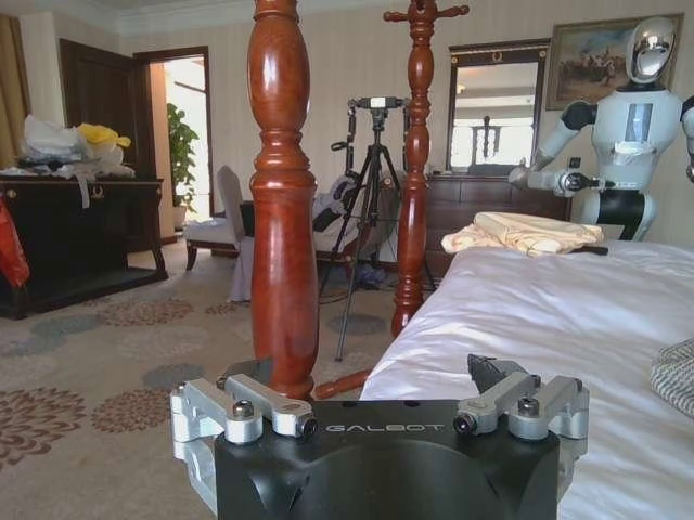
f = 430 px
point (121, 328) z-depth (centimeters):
231.0
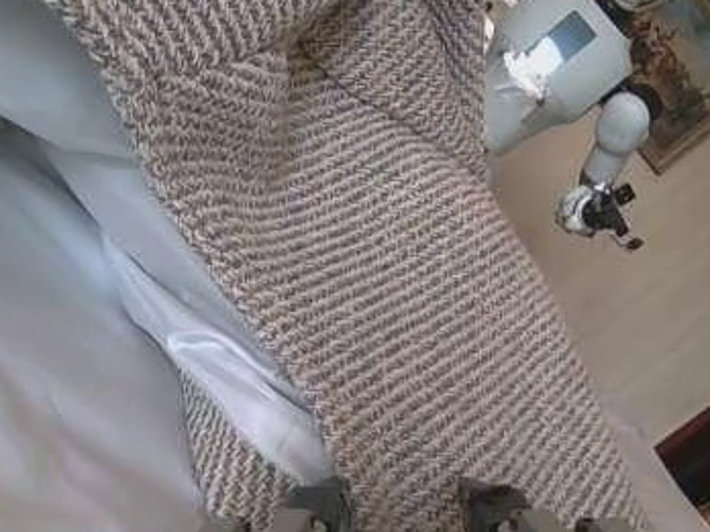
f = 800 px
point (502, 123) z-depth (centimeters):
181.6
